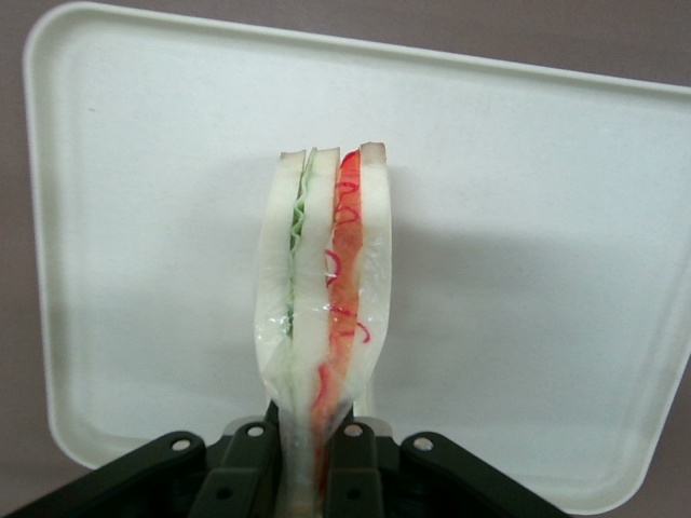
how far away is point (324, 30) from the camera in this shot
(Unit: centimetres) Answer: 21.1 centimetres.
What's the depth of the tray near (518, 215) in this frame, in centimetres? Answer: 23.5 centimetres.
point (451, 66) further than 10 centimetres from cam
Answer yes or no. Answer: Yes.
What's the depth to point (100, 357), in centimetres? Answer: 25.5 centimetres.
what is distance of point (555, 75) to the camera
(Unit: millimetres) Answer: 215 millimetres.
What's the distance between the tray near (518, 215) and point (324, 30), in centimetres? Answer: 14.3 centimetres.
